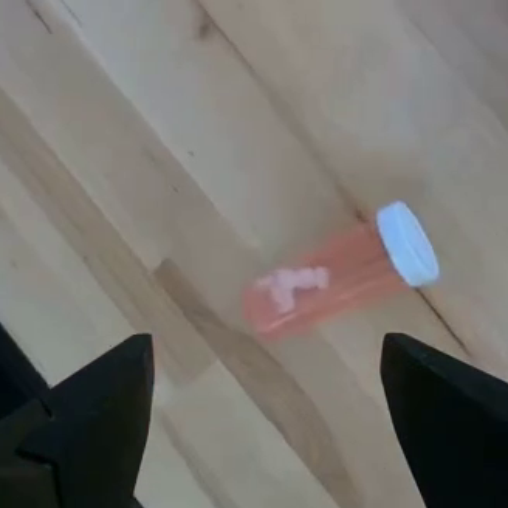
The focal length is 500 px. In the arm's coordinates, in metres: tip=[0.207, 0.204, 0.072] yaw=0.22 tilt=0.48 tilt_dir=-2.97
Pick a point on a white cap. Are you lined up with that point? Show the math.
White cap: pixel (401, 233)
Going straight down, the gripper lands at: (363, 264)
Error right in the image ≈ 0.013 m
Error up in the image ≈ 0.016 m
Image right, in the arm's axes = (cos(yaw), sin(yaw)) = (cos(0.22), sin(0.22)) = (0.976, 0.218)
Image up, in the arm's axes = (-sin(yaw), cos(yaw)) = (-0.218, 0.976)
Move = error right × image right + error up × image up = 0.013 × (0.976, 0.218) + 0.016 × (-0.218, 0.976) = (0.009, 0.018) m
Target = tip + move = (0.207, 0.204) + (0.009, 0.018) = (0.216, 0.222) m
Length of the move = √(0.009² + 0.018²) = 0.02012 m
Lined up (within 0.02 m)? 0.02012 ≥ 0.02, so no
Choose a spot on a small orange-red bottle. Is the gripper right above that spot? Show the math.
Small orange-red bottle: pixel (375, 260)
Going straight down, the gripper lands at: (363, 264)
Error right in the image ≈ 0.004 m
Error up in the image ≈ 0.002 m
Image right, in the arm's axes = (cos(yaw), sin(yaw)) = (cos(0.22), sin(0.22)) = (0.976, 0.218)
Image up, in the arm's axes = (-sin(yaw), cos(yaw)) = (-0.218, 0.976)
Move = error right × image right + error up × image up = 0.004 × (0.976, 0.218) + 0.002 × (-0.218, 0.976) = (0.003, 0.003) m
Target = tip + move = (0.207, 0.204) + (0.003, 0.003) = (0.210, 0.207) m
Length of the move = √(0.003² + 0.003²) = 0.004 m
Lined up (within 0.02 m)? 0.004 < 0.02, so yes
